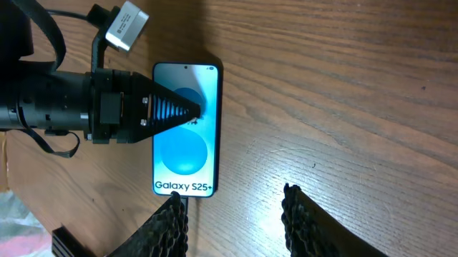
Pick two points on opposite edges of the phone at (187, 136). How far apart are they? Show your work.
Real size ≈ 15.6 cm
Opposite edges: (187, 63), (187, 195)
Size in the image = 195 - 63 = 132 px
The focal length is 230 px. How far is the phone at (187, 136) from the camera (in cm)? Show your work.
Depth = focal length * real size / size in the image = 230 * 15.6 / 132 = 27.2 cm
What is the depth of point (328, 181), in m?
0.213
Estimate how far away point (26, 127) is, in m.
0.195
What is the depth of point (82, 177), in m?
0.461
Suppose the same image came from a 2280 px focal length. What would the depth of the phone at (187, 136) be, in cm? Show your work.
Depth = focal length * real size / size in the image = 2280 * 15.6 / 132 = 269.5 cm
